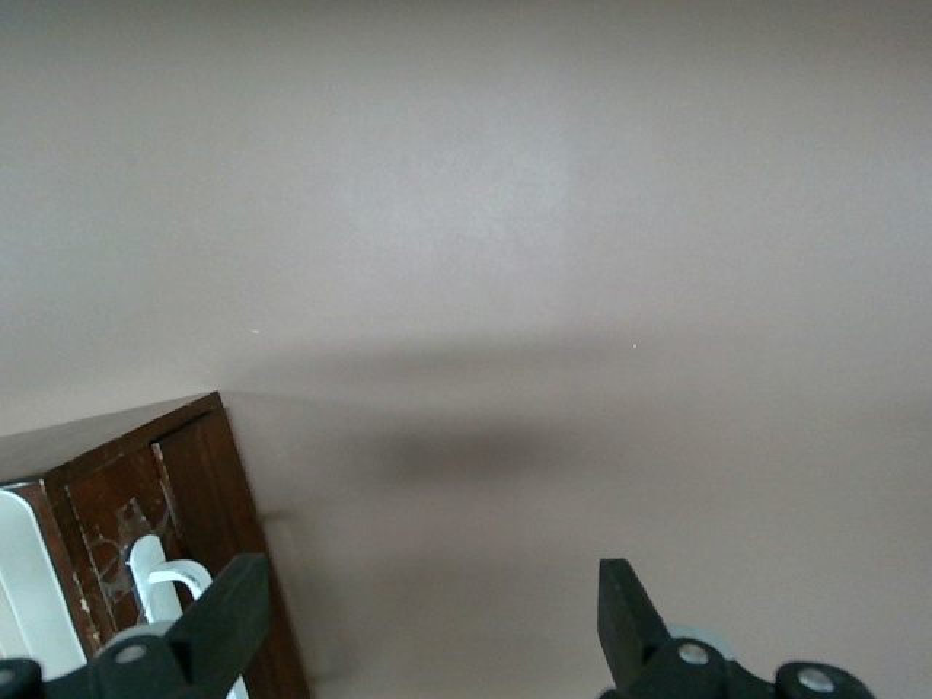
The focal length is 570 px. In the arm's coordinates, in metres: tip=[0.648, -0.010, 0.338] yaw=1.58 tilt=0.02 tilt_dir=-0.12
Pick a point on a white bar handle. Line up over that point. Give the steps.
White bar handle: pixel (155, 574)
Going straight down, the gripper lands at: (455, 347)
Offset right in the image: about -0.186 m
Offset up in the image: about -0.115 m
Image right, in the arm's axes = (cos(yaw), sin(yaw)) = (cos(1.58), sin(1.58)) = (-0.009, 1.000)
Image up, in the arm's axes = (-sin(yaw), cos(yaw)) = (-1.000, -0.009)
Move = offset right * image right + offset up * image up = -0.186 * (-0.009, 1.000) + (-0.115) * (-1.000, -0.009) = (0.117, -0.185) m
Target = tip + move = (0.648, -0.010) + (0.117, -0.185) = (0.765, -0.195) m
Length of the move = sqrt(0.117^2 + (-0.185)^2) = 0.219 m
Lined up to begin with (within 0.02 m)? 0.219 >= 0.02, so no
